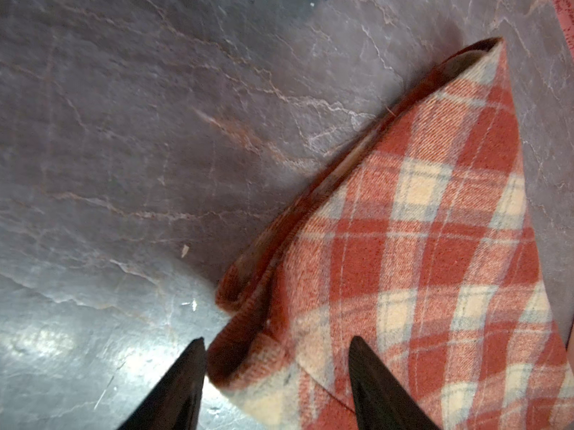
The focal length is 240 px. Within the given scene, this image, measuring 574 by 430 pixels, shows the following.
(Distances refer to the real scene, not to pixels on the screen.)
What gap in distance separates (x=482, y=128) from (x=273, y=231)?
0.547 ft

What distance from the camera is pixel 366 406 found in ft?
0.27

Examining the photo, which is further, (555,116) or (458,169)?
(555,116)

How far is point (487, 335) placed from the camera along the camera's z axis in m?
0.24

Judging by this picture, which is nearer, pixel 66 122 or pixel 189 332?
pixel 66 122

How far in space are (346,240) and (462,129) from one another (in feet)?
0.37

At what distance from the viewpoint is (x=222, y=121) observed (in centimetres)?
12.6

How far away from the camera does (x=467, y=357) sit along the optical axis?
0.23m

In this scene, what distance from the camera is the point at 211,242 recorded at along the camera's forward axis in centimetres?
13.1

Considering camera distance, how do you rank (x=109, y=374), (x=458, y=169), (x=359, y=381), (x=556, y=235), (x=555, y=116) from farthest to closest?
(x=556, y=235), (x=555, y=116), (x=458, y=169), (x=109, y=374), (x=359, y=381)

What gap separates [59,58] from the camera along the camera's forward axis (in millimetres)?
94

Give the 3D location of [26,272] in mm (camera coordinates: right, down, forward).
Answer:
(-110, 23, 97)

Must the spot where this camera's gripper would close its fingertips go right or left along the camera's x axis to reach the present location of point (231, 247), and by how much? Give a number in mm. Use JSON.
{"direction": "left", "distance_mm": 27}

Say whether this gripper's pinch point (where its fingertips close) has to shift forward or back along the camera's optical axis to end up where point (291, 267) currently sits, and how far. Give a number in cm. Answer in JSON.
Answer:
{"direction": "forward", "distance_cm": 4.0}

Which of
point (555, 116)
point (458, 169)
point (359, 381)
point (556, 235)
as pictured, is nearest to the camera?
point (359, 381)

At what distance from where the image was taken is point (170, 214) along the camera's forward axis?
0.12m

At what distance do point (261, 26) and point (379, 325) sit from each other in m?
0.20

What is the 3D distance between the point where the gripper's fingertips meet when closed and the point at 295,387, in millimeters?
60

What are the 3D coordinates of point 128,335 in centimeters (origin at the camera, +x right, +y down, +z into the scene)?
(-7.9, 5.6, 11.7)

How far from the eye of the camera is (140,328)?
0.12 meters

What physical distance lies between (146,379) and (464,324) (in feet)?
0.83

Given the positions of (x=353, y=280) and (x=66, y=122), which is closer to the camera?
(x=66, y=122)

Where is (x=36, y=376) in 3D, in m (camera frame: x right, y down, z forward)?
(-0.111, 0.067, 0.103)

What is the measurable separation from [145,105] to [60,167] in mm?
43

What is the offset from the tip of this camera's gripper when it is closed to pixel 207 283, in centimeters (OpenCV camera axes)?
(-3.9, -1.5, 3.8)

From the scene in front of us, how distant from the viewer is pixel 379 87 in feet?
0.56

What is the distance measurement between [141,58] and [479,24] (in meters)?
0.27
